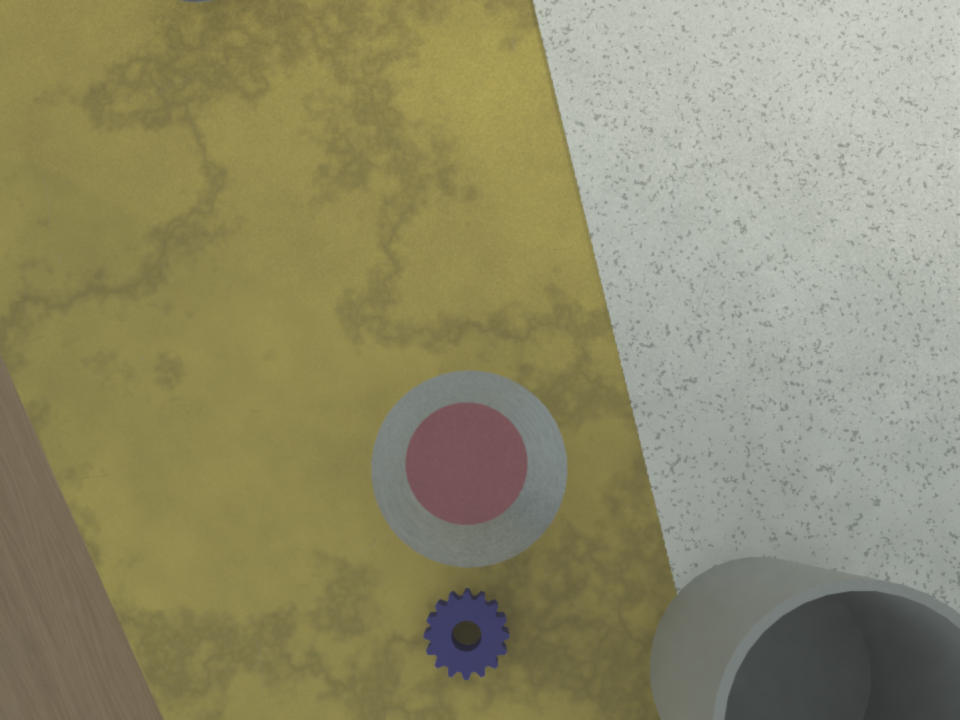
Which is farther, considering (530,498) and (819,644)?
(819,644)

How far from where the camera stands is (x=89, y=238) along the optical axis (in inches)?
16.44

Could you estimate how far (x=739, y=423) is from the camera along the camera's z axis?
1.333 ft

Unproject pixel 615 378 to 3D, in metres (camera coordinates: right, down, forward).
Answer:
(0.051, 0.007, 0.410)

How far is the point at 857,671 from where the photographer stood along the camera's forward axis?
391mm

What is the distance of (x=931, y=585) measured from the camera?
1.307 ft

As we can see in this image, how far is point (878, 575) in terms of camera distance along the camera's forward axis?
39.9 cm

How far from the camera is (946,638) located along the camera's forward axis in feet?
1.011

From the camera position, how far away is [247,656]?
398 millimetres

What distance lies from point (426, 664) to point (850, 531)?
0.532 feet

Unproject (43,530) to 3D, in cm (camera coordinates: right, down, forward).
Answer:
(-47.8, 18.7, 120.2)

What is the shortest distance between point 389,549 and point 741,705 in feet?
0.451

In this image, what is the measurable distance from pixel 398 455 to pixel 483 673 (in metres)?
0.120

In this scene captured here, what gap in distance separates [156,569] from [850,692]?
0.834ft

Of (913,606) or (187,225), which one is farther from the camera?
(187,225)

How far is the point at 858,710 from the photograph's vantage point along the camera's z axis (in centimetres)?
38.9

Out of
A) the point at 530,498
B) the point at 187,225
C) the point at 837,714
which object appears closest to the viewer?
the point at 530,498
